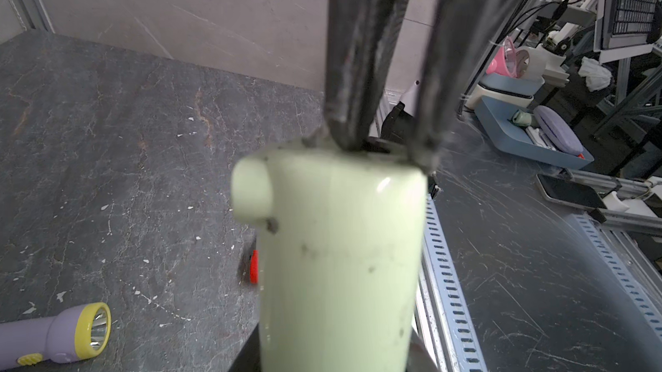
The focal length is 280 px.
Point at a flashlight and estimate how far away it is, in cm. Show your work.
Location: (64, 338)
Edge pixels: (17, 321), (24, 365)
Size in the image = sqrt((24 - 17)^2 + (365 - 321)^2) = 45 px
True size: about 3.9 cm
Distance = focal length * true size / size in the image = 280 * 3.9 / 45 = 24.3 cm
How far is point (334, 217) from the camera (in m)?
0.052
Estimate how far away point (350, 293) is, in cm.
5.6
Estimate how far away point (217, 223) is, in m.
0.403
